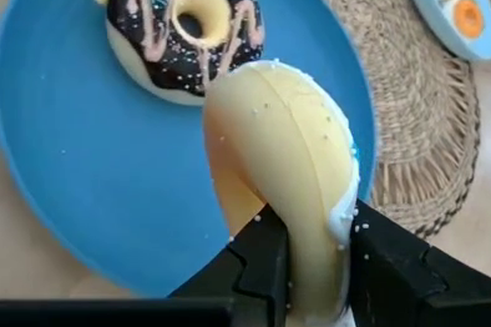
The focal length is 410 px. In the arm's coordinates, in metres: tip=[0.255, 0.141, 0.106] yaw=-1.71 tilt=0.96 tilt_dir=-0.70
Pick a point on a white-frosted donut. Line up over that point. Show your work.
White-frosted donut: pixel (282, 151)
Where the gripper would land: (173, 247)
Offset right in the picture ≈ -0.022 m (as if seen from straight overhead; perspective puts the point's pixel right of the landing spot)
Offset up in the picture ≈ 0.006 m
Picture right, in the arm's axes = (cos(yaw), sin(yaw)) = (cos(-1.71), sin(-1.71)) = (-0.139, -0.990)
Picture up, in the arm's axes = (-sin(yaw), cos(yaw)) = (0.990, -0.139)
Move = offset right × picture right + offset up × picture up = -0.022 × (-0.139, -0.990) + 0.006 × (0.990, -0.139) = (0.009, 0.021) m
Goal = tip + move = (0.255, 0.141) + (0.009, 0.021) = (0.264, 0.162) m
Length of the move = √(0.009² + 0.021²) = 0.023 m
Already lined up (within 0.02 m)? 0.023 ≥ 0.02, so no
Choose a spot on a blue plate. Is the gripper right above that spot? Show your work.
Blue plate: pixel (101, 145)
Where the gripper would land: (173, 247)
Offset right in the picture ≈ -0.036 m
Offset up in the picture ≈ 0.040 m
Picture right, in the arm's axes = (cos(yaw), sin(yaw)) = (cos(-1.71), sin(-1.71)) = (-0.139, -0.990)
Picture up, in the arm's axes = (-sin(yaw), cos(yaw)) = (0.990, -0.139)
Move = offset right × picture right + offset up × picture up = -0.036 × (-0.139, -0.990) + 0.040 × (0.990, -0.139) = (0.045, 0.030) m
Goal = tip + move = (0.255, 0.141) + (0.045, 0.030) = (0.300, 0.171) m
Length of the move = √(0.045² + 0.030²) = 0.054 m
Lined up (within 0.02 m)? 0.054 ≥ 0.02, so no
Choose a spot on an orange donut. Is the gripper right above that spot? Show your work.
Orange donut: pixel (466, 14)
Where the gripper would land: (173, 247)
Offset right in the picture ≈ 0.277 m
Offset up in the picture ≈ 0.253 m
Picture right, in the arm's axes = (cos(yaw), sin(yaw)) = (cos(-1.71), sin(-1.71)) = (-0.139, -0.990)
Picture up, in the arm's axes = (-sin(yaw), cos(yaw)) = (0.990, -0.139)
Move = offset right × picture right + offset up × picture up = 0.277 × (-0.139, -0.990) + 0.253 × (0.990, -0.139) = (0.212, -0.309) m
Goal = tip + move = (0.255, 0.141) + (0.212, -0.309) = (0.467, -0.168) m
Length of the move = √(0.212² + (-0.309)²) = 0.375 m
Lined up (within 0.02 m)? 0.375 ≥ 0.02, so no
